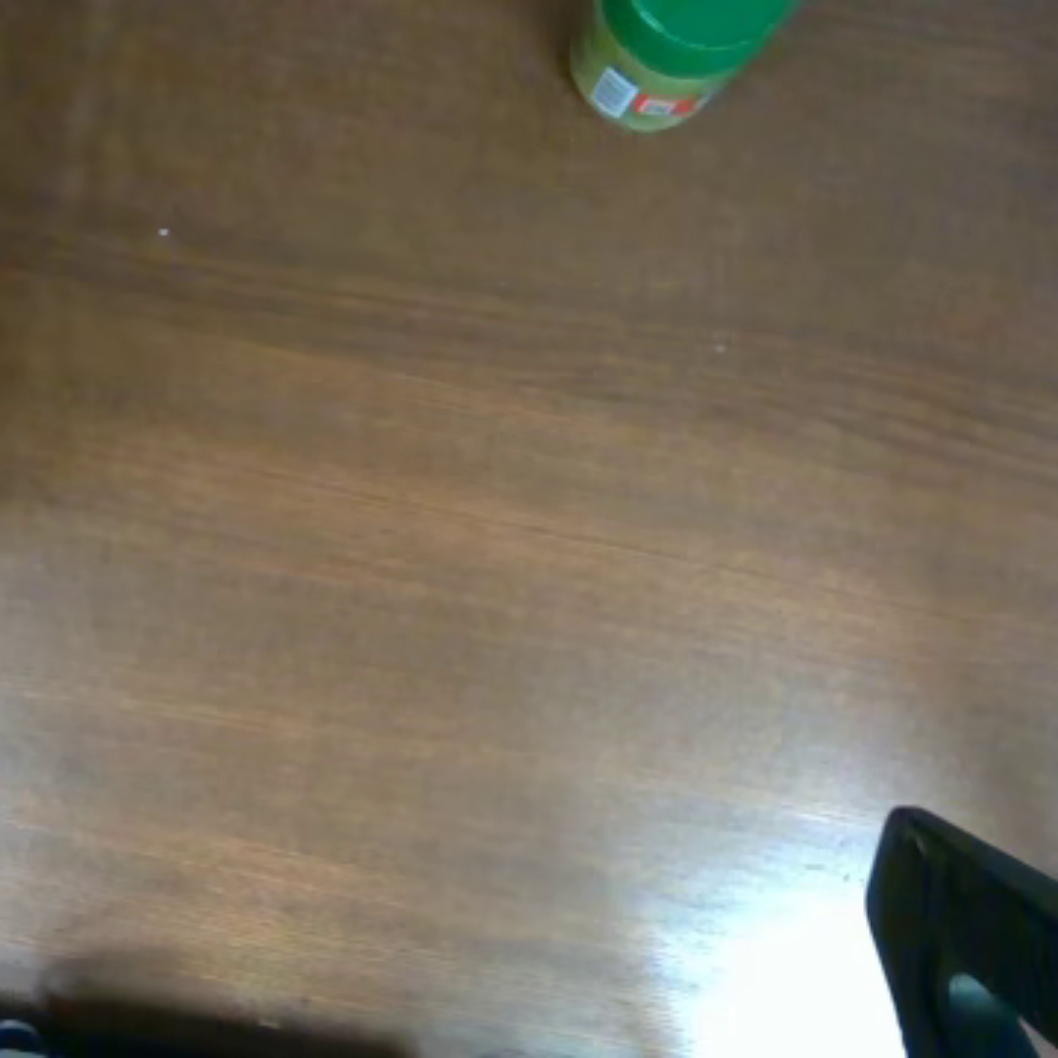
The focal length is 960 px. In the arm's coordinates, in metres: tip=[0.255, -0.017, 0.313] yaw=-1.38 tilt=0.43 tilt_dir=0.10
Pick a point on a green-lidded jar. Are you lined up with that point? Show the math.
Green-lidded jar: at (662, 48)
Where the gripper would land: (375, 588)
Offset right in the image ≈ 0.102 m
Offset up in the image ≈ 0.204 m
Image right, in the arm's axes = (cos(yaw), sin(yaw)) = (cos(-1.38), sin(-1.38)) = (0.190, -0.982)
Image up, in the arm's axes = (-sin(yaw), cos(yaw)) = (0.982, 0.190)
Move = offset right · image right + offset up · image up = 0.102 · (0.190, -0.982) + 0.204 · (0.982, 0.190) = (0.220, -0.061) m
Target = tip + move = (0.255, -0.017) + (0.220, -0.061) = (0.475, -0.078) m
Distance to move = √(0.220² + (-0.061)²) = 0.228 m
Lined up (within 0.02 m)? 0.228 ≥ 0.02, so no
